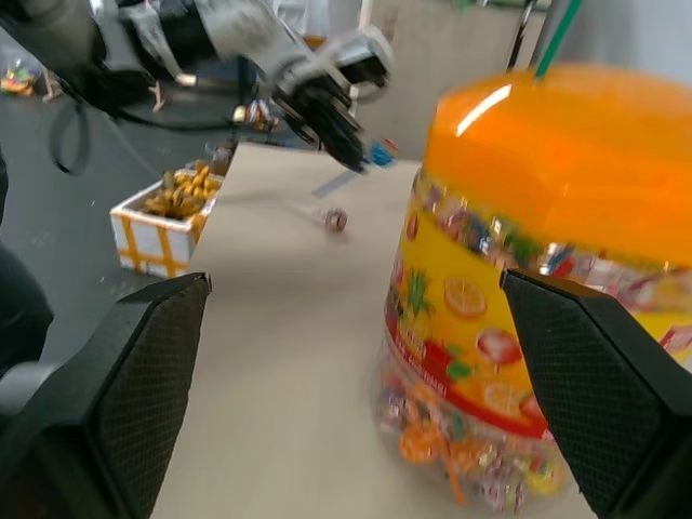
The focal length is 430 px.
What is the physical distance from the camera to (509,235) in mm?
167

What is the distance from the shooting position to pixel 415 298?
0.222 metres

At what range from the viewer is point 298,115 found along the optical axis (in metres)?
0.397

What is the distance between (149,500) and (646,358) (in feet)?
0.263

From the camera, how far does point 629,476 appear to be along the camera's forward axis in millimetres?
61

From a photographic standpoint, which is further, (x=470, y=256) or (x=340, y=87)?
(x=340, y=87)

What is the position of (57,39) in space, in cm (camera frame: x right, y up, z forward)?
(-21.2, 16.5, 31.9)

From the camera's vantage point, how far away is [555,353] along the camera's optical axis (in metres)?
0.080

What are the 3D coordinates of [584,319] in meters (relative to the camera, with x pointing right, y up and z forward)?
(0.042, -0.011, 0.072)

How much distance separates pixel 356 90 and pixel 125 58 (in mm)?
203

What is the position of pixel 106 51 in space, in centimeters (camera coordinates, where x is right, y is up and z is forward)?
(-19.6, 17.4, 35.6)

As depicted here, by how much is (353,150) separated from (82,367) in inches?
14.34

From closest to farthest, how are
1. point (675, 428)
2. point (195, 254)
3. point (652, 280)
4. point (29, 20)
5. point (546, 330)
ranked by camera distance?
point (675, 428) → point (546, 330) → point (652, 280) → point (29, 20) → point (195, 254)

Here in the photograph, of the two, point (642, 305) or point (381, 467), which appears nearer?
point (642, 305)

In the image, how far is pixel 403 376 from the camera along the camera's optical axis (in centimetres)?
25.6

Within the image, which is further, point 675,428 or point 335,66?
point 335,66

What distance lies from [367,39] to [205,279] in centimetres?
34.5

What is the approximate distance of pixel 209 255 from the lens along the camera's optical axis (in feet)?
1.393

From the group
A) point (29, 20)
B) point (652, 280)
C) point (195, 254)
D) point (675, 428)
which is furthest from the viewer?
point (195, 254)

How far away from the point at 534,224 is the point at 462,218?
0.109 ft

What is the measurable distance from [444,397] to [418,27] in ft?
3.181

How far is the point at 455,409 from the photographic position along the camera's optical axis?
226 millimetres

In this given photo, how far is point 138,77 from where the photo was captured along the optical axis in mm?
370
